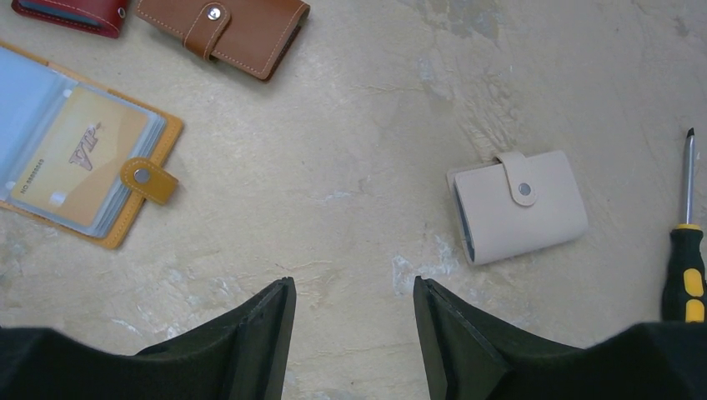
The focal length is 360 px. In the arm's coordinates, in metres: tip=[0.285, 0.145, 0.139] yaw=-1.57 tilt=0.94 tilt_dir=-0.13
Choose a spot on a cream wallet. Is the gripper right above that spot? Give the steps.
Cream wallet: at (521, 212)
Going straight down, the gripper lands at: (325, 284)
Error right in the picture ~ 0.149 m
Error up in the picture ~ 0.053 m
Picture right, in the arm's axes = (cos(yaw), sin(yaw)) = (cos(-1.57), sin(-1.57)) = (0.001, -1.000)
Picture up, in the arm's axes = (-sin(yaw), cos(yaw)) = (1.000, 0.001)
Move = error right * picture right + error up * picture up = 0.149 * (0.001, -1.000) + 0.053 * (1.000, 0.001) = (0.053, -0.149) m
Target = tip + move = (0.285, 0.145) + (0.053, -0.149) = (0.338, -0.004) m
Distance to move = sqrt(0.053**2 + (-0.149)**2) = 0.158 m
Lined up (within 0.02 m)? 0.158 >= 0.02, so no
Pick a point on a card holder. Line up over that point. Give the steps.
Card holder: at (153, 187)
Going straight down, the gripper lands at: (325, 284)
Error right in the picture ~ -0.117 m
Error up in the picture ~ 0.064 m
Picture right, in the arm's axes = (cos(yaw), sin(yaw)) = (cos(-1.57), sin(-1.57)) = (0.001, -1.000)
Picture up, in the arm's axes = (-sin(yaw), cos(yaw)) = (1.000, 0.001)
Move = error right * picture right + error up * picture up = -0.117 * (0.001, -1.000) + 0.064 * (1.000, 0.001) = (0.064, 0.117) m
Target = tip + move = (0.285, 0.145) + (0.064, 0.117) = (0.349, 0.262) m
Distance to move = sqrt(0.064**2 + 0.117**2) = 0.133 m
Lined up already (within 0.02 m)? 0.133 >= 0.02, so no
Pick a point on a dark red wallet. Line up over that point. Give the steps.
Dark red wallet: at (89, 16)
Going straight down, the gripper lands at: (325, 284)
Error right in the picture ~ -0.169 m
Error up in the picture ~ 0.184 m
Picture right, in the arm's axes = (cos(yaw), sin(yaw)) = (cos(-1.57), sin(-1.57)) = (0.001, -1.000)
Picture up, in the arm's axes = (-sin(yaw), cos(yaw)) = (1.000, 0.001)
Move = error right * picture right + error up * picture up = -0.169 * (0.001, -1.000) + 0.184 * (1.000, 0.001) = (0.184, 0.169) m
Target = tip + move = (0.285, 0.145) + (0.184, 0.169) = (0.469, 0.314) m
Distance to move = sqrt(0.184**2 + 0.169**2) = 0.250 m
Lined up already (within 0.02 m)? 0.250 >= 0.02, so no
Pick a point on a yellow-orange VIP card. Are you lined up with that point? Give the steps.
Yellow-orange VIP card: at (67, 178)
Going straight down, the gripper lands at: (325, 284)
Error right in the picture ~ -0.176 m
Error up in the picture ~ 0.071 m
Picture right, in the arm's axes = (cos(yaw), sin(yaw)) = (cos(-1.57), sin(-1.57)) = (0.001, -1.000)
Picture up, in the arm's axes = (-sin(yaw), cos(yaw)) = (1.000, 0.001)
Move = error right * picture right + error up * picture up = -0.176 * (0.001, -1.000) + 0.071 * (1.000, 0.001) = (0.071, 0.176) m
Target = tip + move = (0.285, 0.145) + (0.071, 0.176) = (0.356, 0.321) m
Distance to move = sqrt(0.071**2 + 0.176**2) = 0.190 m
Lined up (within 0.02 m)? 0.190 >= 0.02, so no
